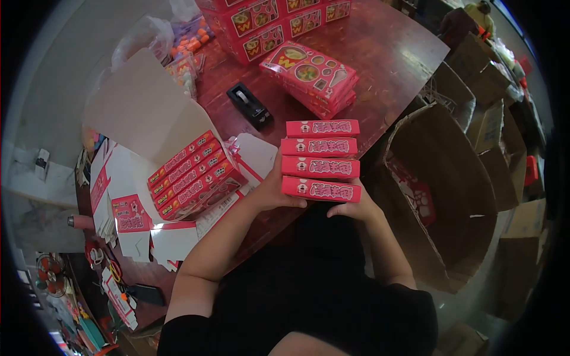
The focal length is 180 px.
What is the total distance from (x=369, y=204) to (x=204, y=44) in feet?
3.090

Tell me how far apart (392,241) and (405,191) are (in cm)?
76.7

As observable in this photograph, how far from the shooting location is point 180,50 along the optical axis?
62.5 centimetres

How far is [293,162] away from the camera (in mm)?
280

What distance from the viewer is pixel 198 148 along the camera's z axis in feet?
1.223

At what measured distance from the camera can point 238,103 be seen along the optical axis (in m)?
0.497

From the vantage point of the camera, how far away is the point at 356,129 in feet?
0.910

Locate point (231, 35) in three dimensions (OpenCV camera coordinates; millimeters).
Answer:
(-156, -439, 442)

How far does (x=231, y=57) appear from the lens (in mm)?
610

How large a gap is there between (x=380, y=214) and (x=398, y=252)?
0.348 feet

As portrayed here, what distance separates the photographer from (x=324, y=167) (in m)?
0.271

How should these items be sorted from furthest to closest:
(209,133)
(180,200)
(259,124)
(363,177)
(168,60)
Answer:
(168,60) → (363,177) → (259,124) → (209,133) → (180,200)

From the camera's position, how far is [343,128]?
0.280 m

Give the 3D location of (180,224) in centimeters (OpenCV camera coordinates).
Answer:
(-29.2, 14.7, 45.9)

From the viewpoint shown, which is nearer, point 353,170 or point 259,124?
point 353,170

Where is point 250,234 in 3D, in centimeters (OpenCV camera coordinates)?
(-7.9, 16.0, 46.1)

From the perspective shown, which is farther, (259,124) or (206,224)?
(259,124)

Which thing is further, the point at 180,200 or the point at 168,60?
the point at 168,60

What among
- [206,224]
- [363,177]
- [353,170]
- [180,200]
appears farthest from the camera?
[363,177]

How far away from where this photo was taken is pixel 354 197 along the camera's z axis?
25.9 cm

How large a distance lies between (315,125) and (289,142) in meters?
0.051

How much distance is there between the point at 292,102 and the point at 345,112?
0.547 ft

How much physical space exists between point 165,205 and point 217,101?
396 millimetres
